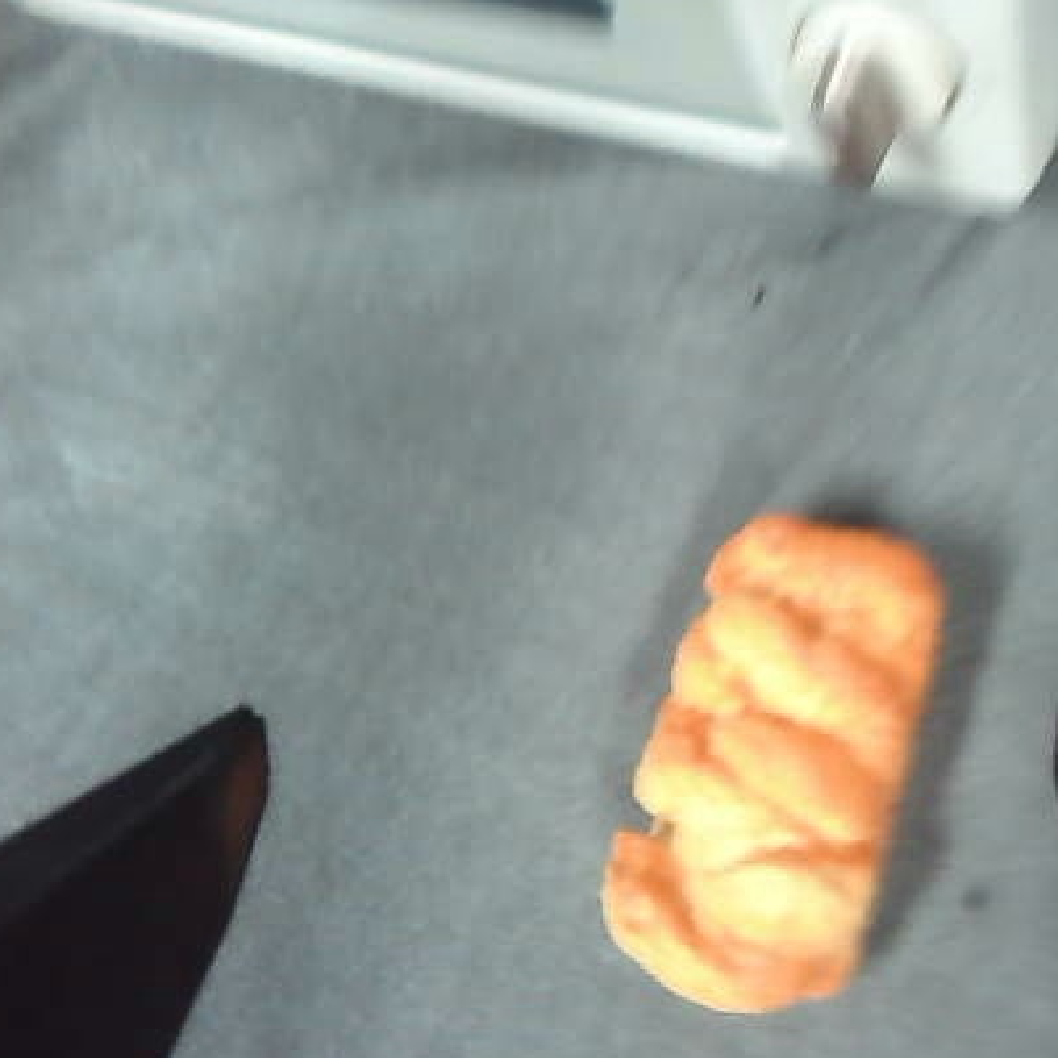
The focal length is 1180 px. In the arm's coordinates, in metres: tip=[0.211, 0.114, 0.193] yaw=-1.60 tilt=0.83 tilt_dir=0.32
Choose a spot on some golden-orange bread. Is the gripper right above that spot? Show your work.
Golden-orange bread: at (772, 775)
Spot straight below the gripper: (926, 864)
Offset right in the image ≈ -0.024 m
Offset up in the image ≈ 0.015 m
Image right, in the arm's axes = (cos(yaw), sin(yaw)) = (cos(-1.60), sin(-1.60)) = (-0.029, -1.000)
Image up, in the arm's axes = (-sin(yaw), cos(yaw)) = (1.000, -0.029)
Move = offset right × image right + offset up × image up = -0.024 × (-0.029, -1.000) + 0.015 × (1.000, -0.029) = (0.016, 0.024) m
New position = tip + move = (0.211, 0.114) + (0.016, 0.024) = (0.227, 0.138) m
Distance to move = √(0.016² + 0.024²) = 0.029 m
Lined up (within 0.02 m)? 0.029 ≥ 0.02, so no
